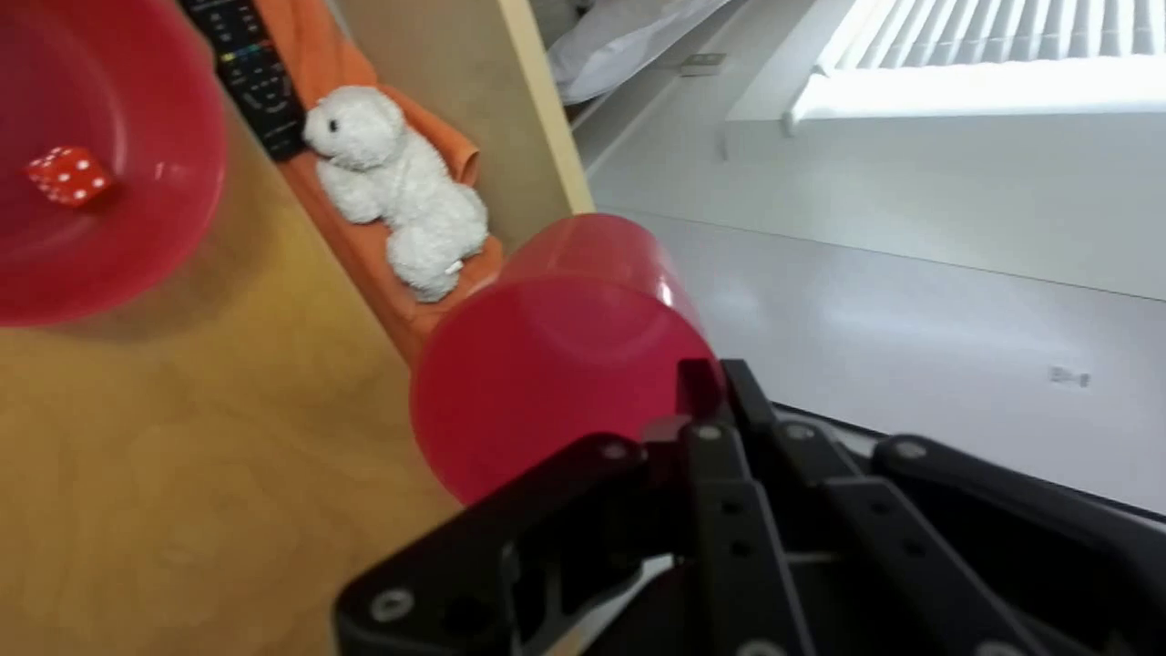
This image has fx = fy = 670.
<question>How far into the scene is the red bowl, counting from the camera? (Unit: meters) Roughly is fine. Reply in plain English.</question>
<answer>Along the camera's viewing axis, the red bowl is 0.24 meters out.</answer>
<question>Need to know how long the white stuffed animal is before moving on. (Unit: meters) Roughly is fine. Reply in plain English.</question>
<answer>The real-world length of the white stuffed animal comes to approximately 0.16 meters.</answer>
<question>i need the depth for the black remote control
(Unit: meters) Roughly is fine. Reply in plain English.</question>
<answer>Seen from the camera, the black remote control lies at a depth of 0.48 meters.</answer>
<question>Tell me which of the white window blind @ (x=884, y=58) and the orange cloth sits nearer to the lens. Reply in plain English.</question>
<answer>In the depth comparison of the white window blind @ (x=884, y=58) and the orange cloth, the closer one is the orange cloth.</answer>
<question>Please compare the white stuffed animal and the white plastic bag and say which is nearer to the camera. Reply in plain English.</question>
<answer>Looking at the white stuffed animal and the white plastic bag, the camera sits closer to the white stuffed animal.</answer>
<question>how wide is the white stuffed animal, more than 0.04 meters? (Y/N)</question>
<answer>Y.</answer>
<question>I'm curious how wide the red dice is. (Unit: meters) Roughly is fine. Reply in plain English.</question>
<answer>A gripper closing on the red dice needs an opening of about 0.02 meters.</answer>
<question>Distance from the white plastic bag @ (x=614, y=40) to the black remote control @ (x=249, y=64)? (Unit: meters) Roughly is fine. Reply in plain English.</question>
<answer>Taking depth into account, the black remote control @ (x=249, y=64) and the white plastic bag @ (x=614, y=40) are 0.59 meters apart.</answer>
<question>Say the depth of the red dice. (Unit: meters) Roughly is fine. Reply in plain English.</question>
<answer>Looking through the camera, the red dice is about 0.23 meters away.</answer>
